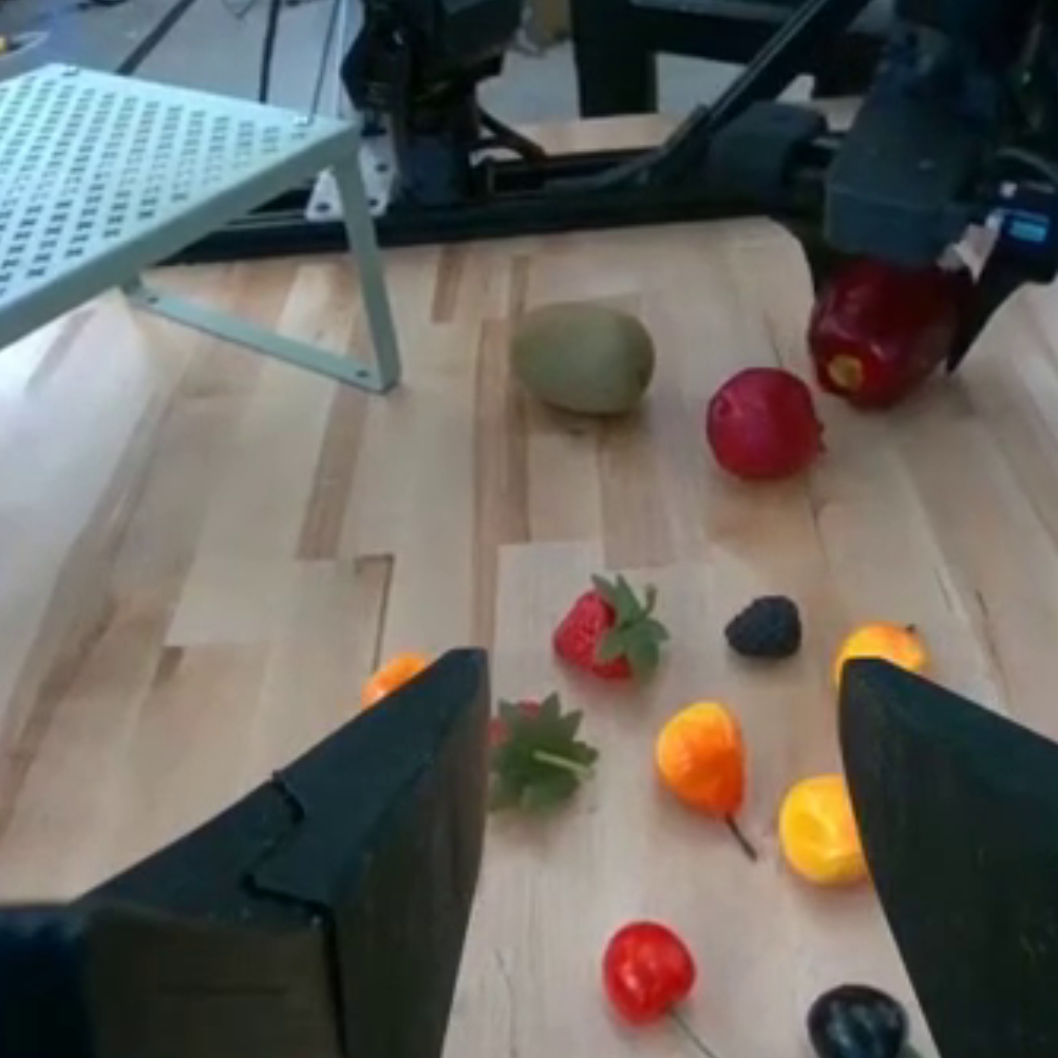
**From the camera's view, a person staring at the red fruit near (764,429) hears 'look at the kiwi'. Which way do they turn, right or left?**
left

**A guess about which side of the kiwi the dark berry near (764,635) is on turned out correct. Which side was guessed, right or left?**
right

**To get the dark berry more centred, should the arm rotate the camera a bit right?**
yes

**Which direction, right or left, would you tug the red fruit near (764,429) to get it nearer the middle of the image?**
left

